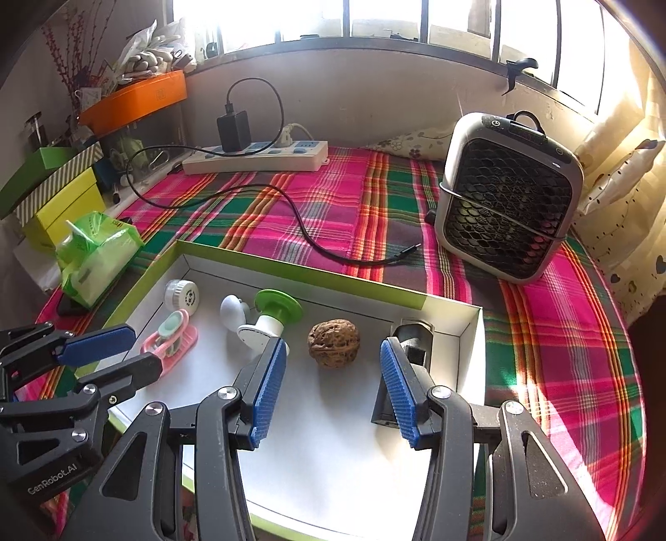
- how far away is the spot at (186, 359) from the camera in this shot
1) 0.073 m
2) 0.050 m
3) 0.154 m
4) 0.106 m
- 3
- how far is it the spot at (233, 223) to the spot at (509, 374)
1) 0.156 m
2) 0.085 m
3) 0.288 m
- 3
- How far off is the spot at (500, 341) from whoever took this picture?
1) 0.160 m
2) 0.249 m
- 1
